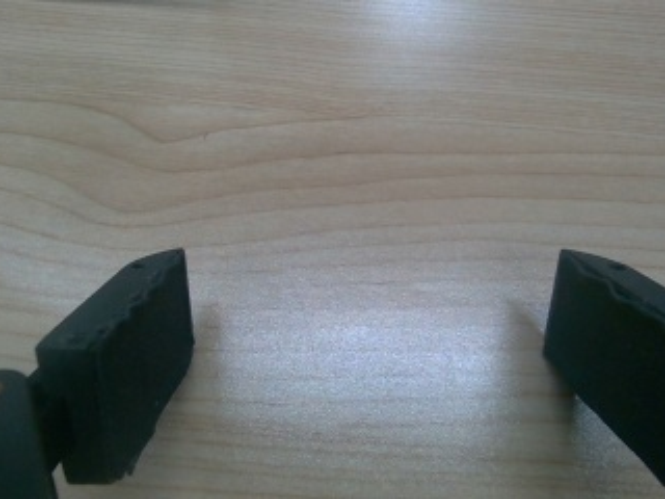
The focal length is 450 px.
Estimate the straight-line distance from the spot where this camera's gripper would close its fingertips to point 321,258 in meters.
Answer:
0.012

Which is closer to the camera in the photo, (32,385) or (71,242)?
(32,385)

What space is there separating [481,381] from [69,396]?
0.080 metres

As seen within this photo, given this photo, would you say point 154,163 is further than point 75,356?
Yes

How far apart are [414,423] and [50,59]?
158 millimetres

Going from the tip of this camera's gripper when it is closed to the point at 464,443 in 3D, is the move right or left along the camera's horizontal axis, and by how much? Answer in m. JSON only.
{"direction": "right", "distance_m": 0.020}

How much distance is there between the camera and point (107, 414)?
0.206 ft

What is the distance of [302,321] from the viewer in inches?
4.21

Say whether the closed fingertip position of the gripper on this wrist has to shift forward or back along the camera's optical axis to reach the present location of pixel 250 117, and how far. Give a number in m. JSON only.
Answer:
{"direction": "forward", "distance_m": 0.024}

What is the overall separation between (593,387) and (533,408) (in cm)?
2.3

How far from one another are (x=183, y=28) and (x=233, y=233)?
8.6 cm

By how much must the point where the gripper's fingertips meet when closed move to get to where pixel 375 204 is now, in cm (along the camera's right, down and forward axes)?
(0.3, -1.8, 1.0)

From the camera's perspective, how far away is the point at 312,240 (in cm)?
11.7

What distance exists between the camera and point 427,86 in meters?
0.143

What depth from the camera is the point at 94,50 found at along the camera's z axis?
5.92 inches

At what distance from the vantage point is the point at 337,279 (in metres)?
0.112

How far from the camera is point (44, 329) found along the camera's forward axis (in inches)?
4.13

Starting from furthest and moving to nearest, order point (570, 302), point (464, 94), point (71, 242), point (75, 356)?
point (464, 94), point (71, 242), point (570, 302), point (75, 356)

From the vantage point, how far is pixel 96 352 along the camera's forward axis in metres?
0.060

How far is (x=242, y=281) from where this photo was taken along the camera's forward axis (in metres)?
0.111

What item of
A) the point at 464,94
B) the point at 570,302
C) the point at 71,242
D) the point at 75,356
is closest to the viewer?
the point at 75,356

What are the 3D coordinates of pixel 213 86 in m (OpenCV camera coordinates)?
(-0.038, -0.052, 0.143)

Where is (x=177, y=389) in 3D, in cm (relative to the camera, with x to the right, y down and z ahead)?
(-3.4, 3.1, 9.9)

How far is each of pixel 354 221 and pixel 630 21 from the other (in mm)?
128

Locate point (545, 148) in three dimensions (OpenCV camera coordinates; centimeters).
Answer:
(6.2, -2.9, 13.1)

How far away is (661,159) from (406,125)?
0.074 metres
